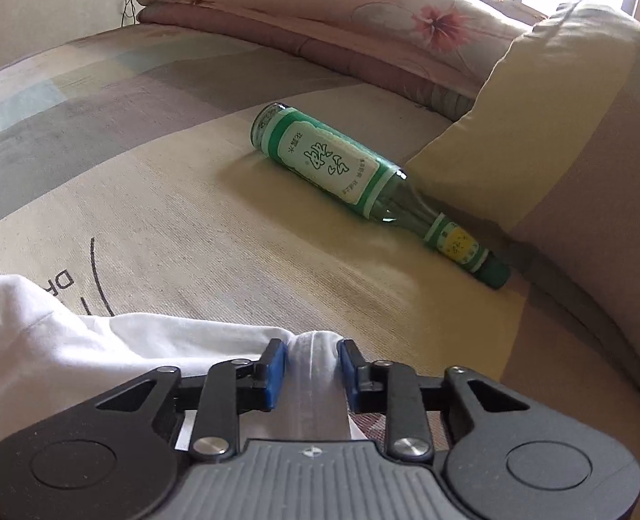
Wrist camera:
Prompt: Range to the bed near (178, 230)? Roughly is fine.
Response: 22 centimeters

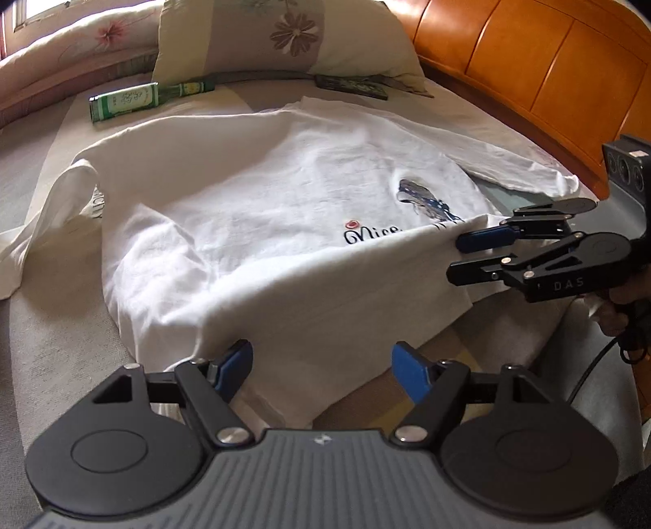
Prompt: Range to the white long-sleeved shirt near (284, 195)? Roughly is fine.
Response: 30 centimeters

